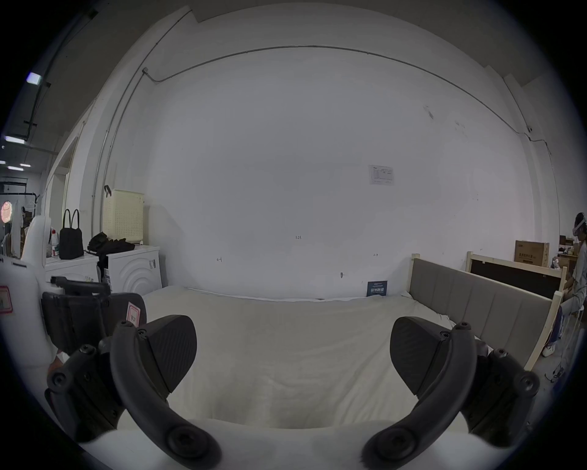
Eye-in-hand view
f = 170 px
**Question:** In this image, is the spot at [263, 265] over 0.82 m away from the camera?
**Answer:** Yes

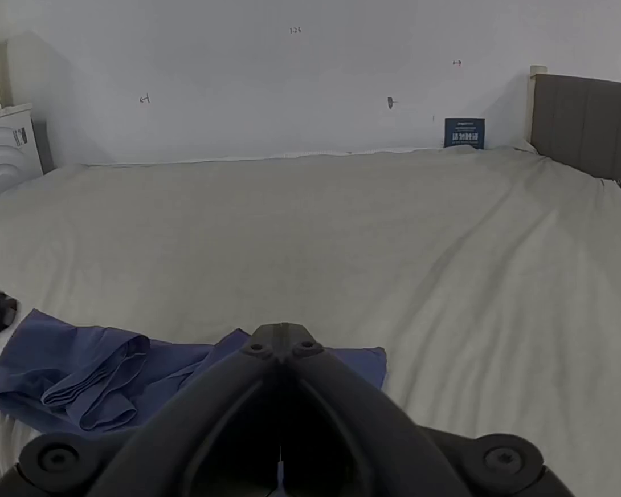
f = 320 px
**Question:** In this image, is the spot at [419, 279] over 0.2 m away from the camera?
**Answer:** Yes

